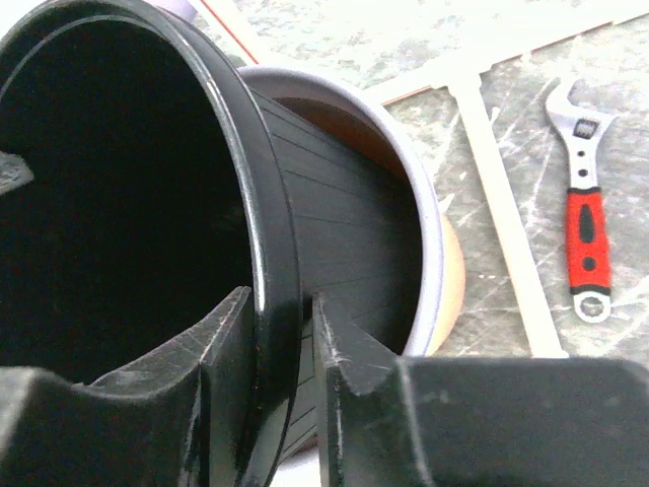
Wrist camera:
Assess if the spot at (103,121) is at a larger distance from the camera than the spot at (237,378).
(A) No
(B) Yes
B
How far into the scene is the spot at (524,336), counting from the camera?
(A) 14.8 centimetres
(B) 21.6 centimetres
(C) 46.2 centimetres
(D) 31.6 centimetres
C
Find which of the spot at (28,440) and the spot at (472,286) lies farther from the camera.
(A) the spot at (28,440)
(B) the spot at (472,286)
B
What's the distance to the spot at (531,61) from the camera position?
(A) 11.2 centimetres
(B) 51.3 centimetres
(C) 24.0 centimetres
B
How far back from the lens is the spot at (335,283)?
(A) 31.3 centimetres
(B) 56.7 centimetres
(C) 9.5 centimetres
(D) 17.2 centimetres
D
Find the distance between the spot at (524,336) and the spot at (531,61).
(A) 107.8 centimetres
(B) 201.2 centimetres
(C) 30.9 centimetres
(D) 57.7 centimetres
C
